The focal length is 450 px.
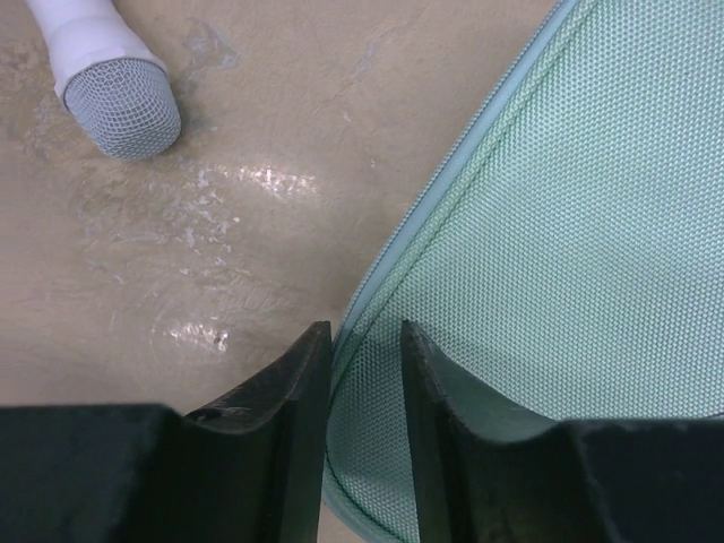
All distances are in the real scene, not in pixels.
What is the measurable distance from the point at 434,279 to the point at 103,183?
197 mm

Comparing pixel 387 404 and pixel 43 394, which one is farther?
pixel 43 394

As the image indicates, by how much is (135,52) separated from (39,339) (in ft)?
0.553

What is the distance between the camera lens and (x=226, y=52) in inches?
9.01

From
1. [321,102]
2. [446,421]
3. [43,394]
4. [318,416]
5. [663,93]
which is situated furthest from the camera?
[43,394]

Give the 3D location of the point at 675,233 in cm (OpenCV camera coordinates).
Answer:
(9.8, -1.4, 14.1)

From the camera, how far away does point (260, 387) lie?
3.49 inches

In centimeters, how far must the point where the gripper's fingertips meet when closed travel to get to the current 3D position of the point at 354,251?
9.1

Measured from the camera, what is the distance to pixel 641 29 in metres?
0.130

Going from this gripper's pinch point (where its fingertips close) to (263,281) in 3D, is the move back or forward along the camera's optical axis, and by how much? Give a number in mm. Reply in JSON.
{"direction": "forward", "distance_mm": 89}

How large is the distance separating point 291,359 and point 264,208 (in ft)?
0.475

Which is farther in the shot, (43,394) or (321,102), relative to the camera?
(43,394)

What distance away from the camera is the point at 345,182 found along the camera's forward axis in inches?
9.09

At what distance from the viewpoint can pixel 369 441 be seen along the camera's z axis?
0.149 metres

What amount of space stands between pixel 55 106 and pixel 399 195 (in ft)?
0.629

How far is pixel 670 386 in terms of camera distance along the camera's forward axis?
14.9 cm

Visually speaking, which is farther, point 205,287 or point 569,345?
point 205,287

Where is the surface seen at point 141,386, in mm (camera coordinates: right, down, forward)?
(-129, 61, 249)

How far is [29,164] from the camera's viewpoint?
0.241 metres

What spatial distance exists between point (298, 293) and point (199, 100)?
11.4cm

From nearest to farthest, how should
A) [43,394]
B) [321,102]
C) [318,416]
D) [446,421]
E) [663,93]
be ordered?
[446,421]
[318,416]
[663,93]
[321,102]
[43,394]

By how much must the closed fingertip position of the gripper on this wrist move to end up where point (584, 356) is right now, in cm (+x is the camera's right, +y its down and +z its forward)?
(7.3, 0.9, 0.0)

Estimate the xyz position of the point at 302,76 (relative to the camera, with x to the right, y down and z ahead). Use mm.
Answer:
(-35, -104, 227)

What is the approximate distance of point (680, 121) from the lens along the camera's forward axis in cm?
13.4

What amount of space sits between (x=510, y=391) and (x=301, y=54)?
190mm

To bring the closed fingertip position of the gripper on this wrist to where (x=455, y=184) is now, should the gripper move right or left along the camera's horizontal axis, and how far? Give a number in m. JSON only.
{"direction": "right", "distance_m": 0.028}

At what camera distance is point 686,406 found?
0.488 ft
